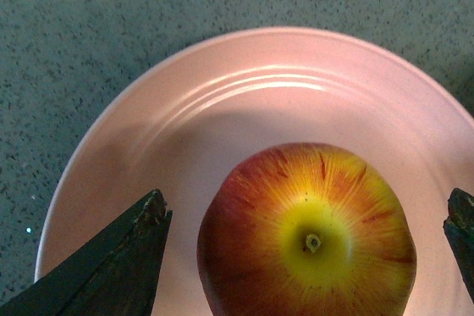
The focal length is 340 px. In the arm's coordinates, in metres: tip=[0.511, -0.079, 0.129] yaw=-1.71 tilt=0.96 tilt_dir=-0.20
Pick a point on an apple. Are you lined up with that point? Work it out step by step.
Apple: pixel (305, 238)
Spot straight below the gripper: (300, 193)
Gap right in the picture: about 0.001 m
Gap up in the picture: about -0.013 m
Picture right, in the arm's axes = (cos(yaw), sin(yaw)) = (cos(-1.71), sin(-1.71)) = (-0.139, -0.990)
Picture up, in the arm's axes = (-sin(yaw), cos(yaw)) = (0.990, -0.139)
Move = gap right * picture right + gap up * picture up = 0.001 * (-0.139, -0.990) + (-0.013) * (0.990, -0.139) = (-0.013, 0.001) m
New position = tip + move = (0.511, -0.079) + (-0.013, 0.001) = (0.498, -0.078) m
Distance to move = sqrt((-0.013)^2 + 0.001^2) = 0.013 m
Lined up (within 0.02 m)? 0.013 < 0.02, so yes
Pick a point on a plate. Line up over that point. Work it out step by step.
Plate: pixel (238, 94)
Spot straight below the gripper: (300, 193)
Gap right in the picture: about -0.021 m
Gap up in the picture: about 0.064 m
Picture right, in the arm's axes = (cos(yaw), sin(yaw)) = (cos(-1.71), sin(-1.71)) = (-0.139, -0.990)
Picture up, in the arm's axes = (-sin(yaw), cos(yaw)) = (0.990, -0.139)
Move = gap right * picture right + gap up * picture up = -0.021 * (-0.139, -0.990) + 0.064 * (0.990, -0.139) = (0.066, 0.012) m
New position = tip + move = (0.511, -0.079) + (0.066, 0.012) = (0.577, -0.067) m
Distance to move = sqrt(0.066^2 + 0.012^2) = 0.067 m
Lined up before the move (within 0.02 m)? 0.067 >= 0.02, so no
